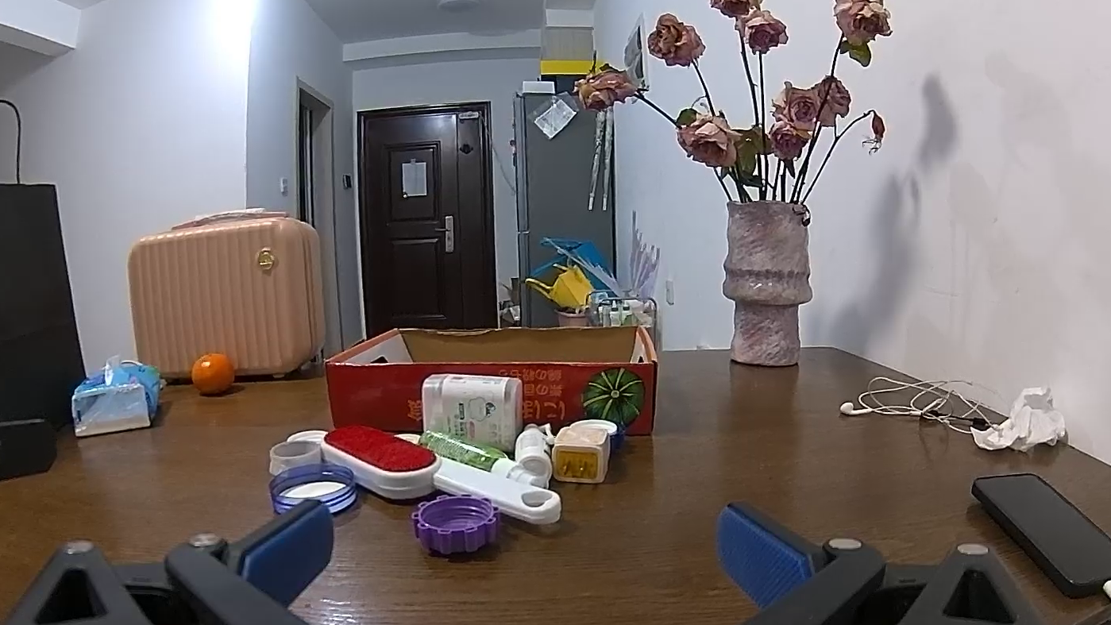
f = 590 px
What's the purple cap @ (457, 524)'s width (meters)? 0.054 meters
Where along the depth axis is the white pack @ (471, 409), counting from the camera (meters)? 0.511 meters
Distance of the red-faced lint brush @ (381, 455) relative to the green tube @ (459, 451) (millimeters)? 61 millimeters
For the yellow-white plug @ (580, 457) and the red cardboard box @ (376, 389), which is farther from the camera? the red cardboard box
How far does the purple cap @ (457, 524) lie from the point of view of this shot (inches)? 13.9 inches
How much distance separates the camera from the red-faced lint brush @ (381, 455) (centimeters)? 43.9 centimeters
